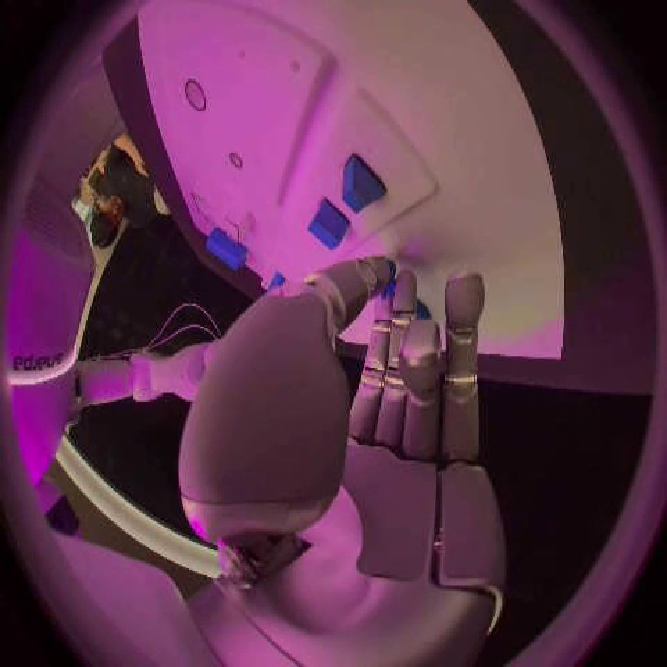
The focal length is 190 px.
Looking at this photo, is pixel (399,182) farther from the camera than pixel (450,253)? Yes or no? no
How far off is pixel (332,227) from whoever took this picture? (in cm) No need to be exact. Spell it out. eleven centimetres
How far is pixel (257,210) away from pixel (281,211)? (in cm) No need to be exact. Spell it out. three centimetres
Is pixel (257,210) in excess of 37 centimetres from the lens? Yes or no? no
is pixel (298,188) further away than 9.3 centimetres from cam
Yes or no? yes
By what amount is pixel (281,211) deeper than pixel (491,303)? (in cm) No need to be exact. Spell it out. four centimetres
Estimate, in the real 3D scene, the distance from pixel (399,182) to pixel (450,253). (in cm) No need to be exact. Spell it out. five centimetres
how far between pixel (332,227) and pixel (491,303)
(in cm) No need to be exact. Spell it out. twelve centimetres
